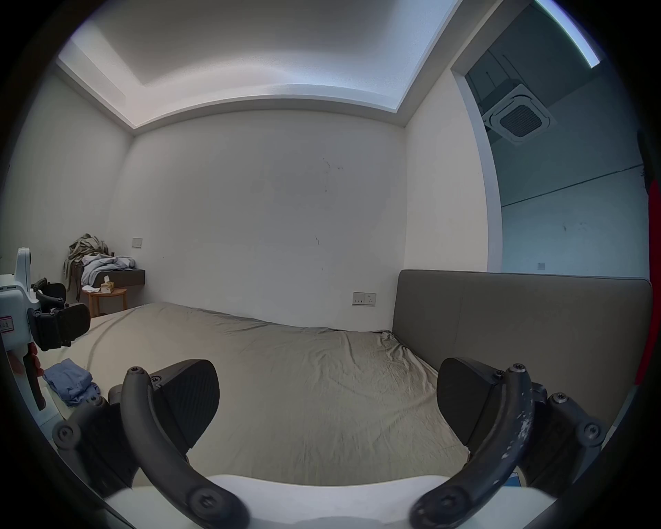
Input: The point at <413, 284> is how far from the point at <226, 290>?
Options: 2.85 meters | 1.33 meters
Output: 1.33 meters
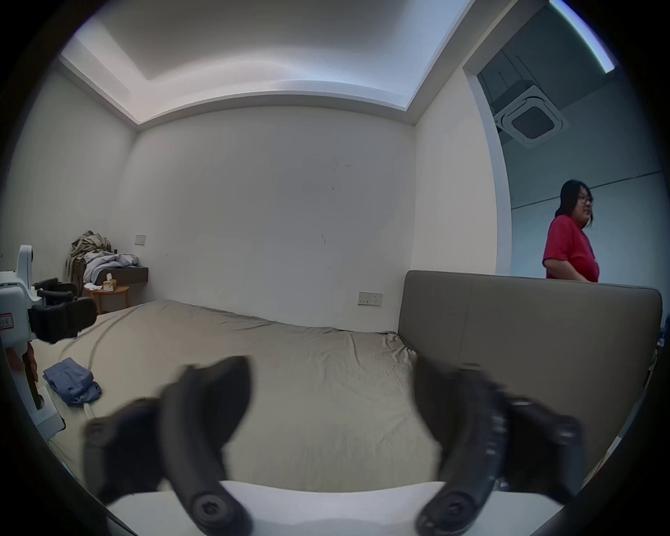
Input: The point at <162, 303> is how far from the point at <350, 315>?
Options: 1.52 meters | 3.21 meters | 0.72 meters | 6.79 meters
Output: 1.52 meters
